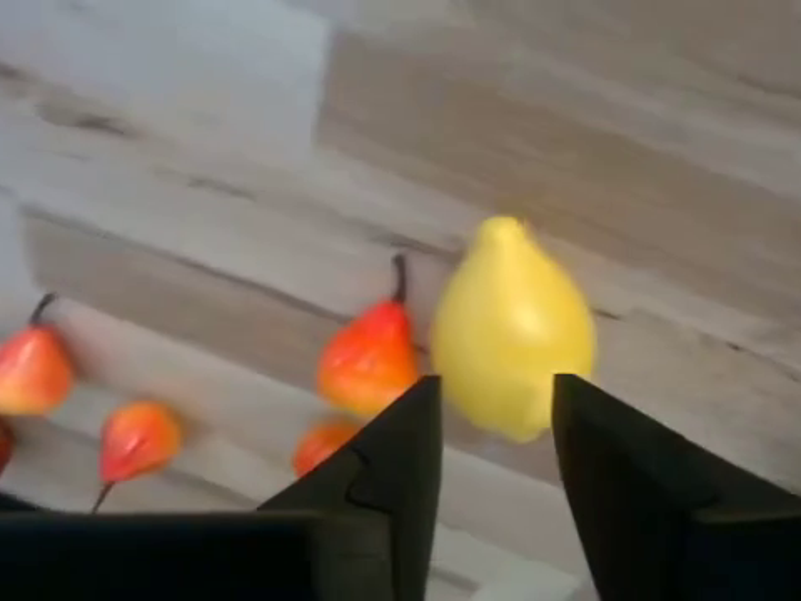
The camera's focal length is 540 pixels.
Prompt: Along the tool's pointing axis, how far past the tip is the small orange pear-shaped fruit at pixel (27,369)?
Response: 0.09 m.

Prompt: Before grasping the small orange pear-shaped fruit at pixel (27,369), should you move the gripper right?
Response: No.

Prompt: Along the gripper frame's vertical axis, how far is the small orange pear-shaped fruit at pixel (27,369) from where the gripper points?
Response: Down: 0.04 m.

